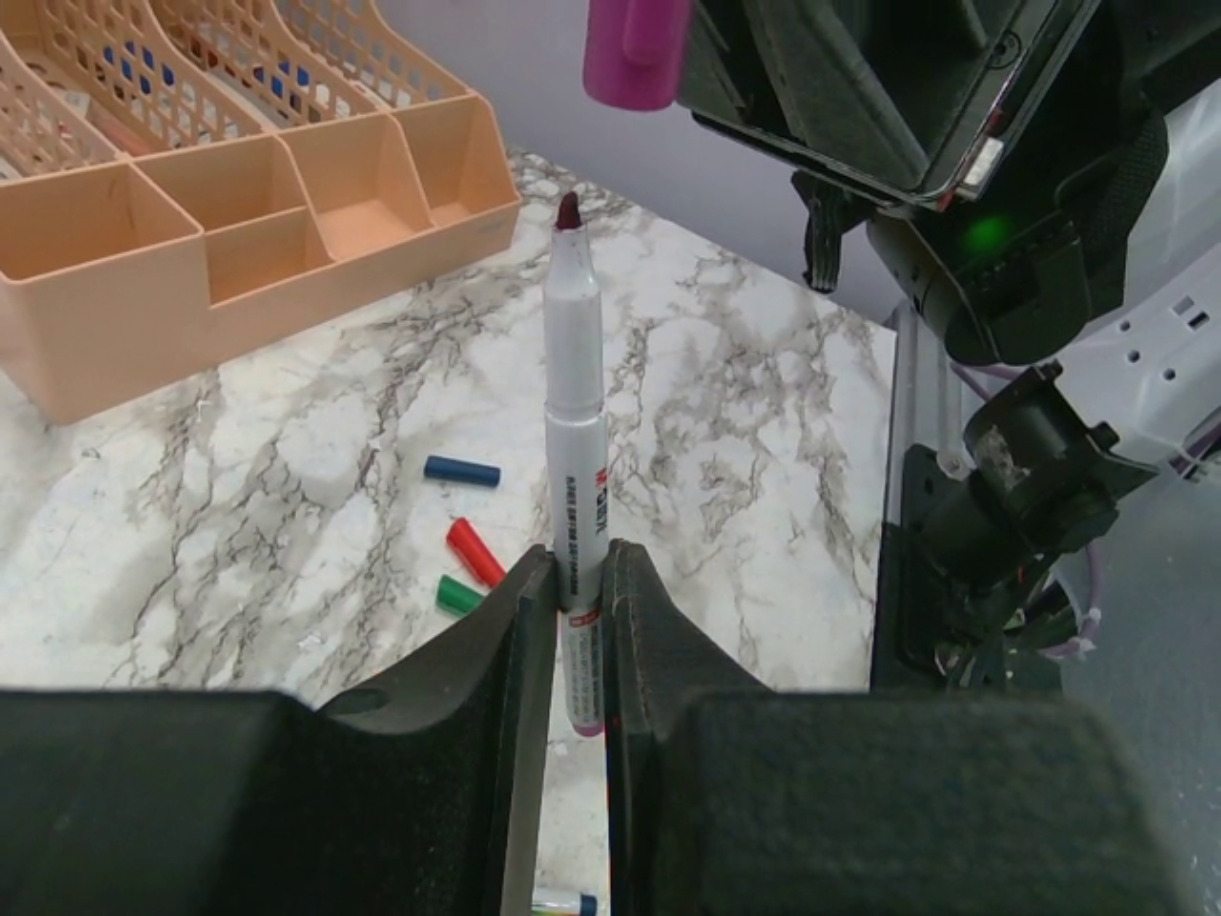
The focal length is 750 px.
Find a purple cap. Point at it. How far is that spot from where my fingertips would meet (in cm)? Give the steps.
Where the fingertips would meet: pixel (581, 561), depth ≈ 14.9 cm
Purple cap: pixel (638, 37), depth ≈ 7.7 cm
Forward = object depth − fingertip depth = 7.7 − 14.9 = -7.2 cm
Right of the fingertips ≈ 0.9 cm
Down from the fingertips ≈ -6.3 cm
Total distance = √(forward² + right² + down²) = √((-7.2)² + 0.9² + (-6.3)²) = 9.6 cm
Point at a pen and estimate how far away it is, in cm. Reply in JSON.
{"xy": [569, 291], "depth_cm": 9.9}
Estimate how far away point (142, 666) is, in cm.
30.6
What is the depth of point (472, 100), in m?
0.522
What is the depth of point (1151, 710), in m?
0.476
